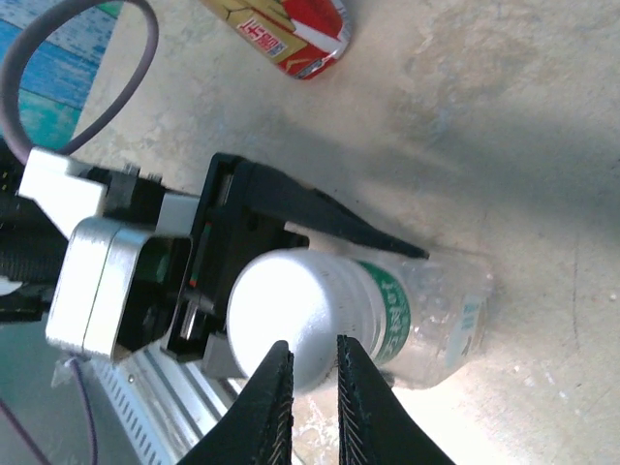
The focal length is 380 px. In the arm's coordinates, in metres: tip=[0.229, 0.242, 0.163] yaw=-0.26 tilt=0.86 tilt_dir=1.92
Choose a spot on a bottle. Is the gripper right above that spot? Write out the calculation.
Bottle: at (430, 311)
Going straight down, the gripper lands at: (316, 359)
Error right in the picture ~ 0.009 m
Error up in the picture ~ 0.010 m
Picture right, in the arm's axes = (cos(yaw), sin(yaw)) = (cos(-0.26), sin(-0.26)) = (0.966, -0.257)
Picture up, in the arm's axes = (-sin(yaw), cos(yaw)) = (0.257, 0.966)
Move = error right * picture right + error up * picture up = 0.009 * (0.966, -0.257) + 0.010 * (0.257, 0.966) = (0.011, 0.007) m
New position = tip + move = (0.229, 0.242) + (0.011, 0.007) = (0.240, 0.249) m
Length of the move = sqrt(0.011**2 + 0.007**2) = 0.013 m
Lined up (within 0.02 m)? 0.013 < 0.02, so yes
